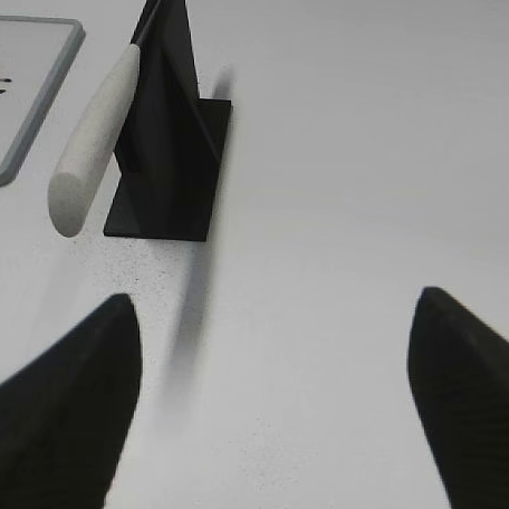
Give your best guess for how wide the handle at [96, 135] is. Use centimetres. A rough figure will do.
2 cm.
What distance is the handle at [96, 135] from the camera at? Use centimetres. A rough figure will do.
28 cm.
